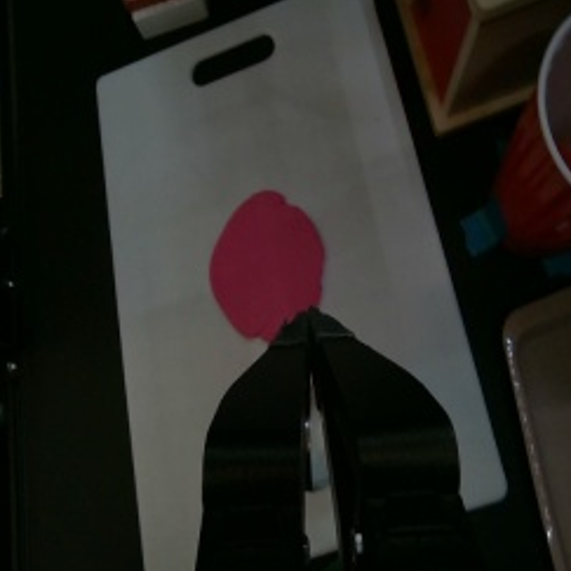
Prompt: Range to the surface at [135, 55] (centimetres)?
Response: 36.0 centimetres, roughly.

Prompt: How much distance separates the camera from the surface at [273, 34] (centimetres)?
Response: 34.0 centimetres or so.

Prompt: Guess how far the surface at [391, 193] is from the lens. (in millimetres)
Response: Depth: 298 millimetres.

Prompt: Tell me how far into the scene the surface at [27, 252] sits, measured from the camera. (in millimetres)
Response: Approximately 340 millimetres.

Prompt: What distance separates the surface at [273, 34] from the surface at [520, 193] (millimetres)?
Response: They're about 235 millimetres apart.

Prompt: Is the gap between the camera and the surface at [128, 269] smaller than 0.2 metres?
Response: No

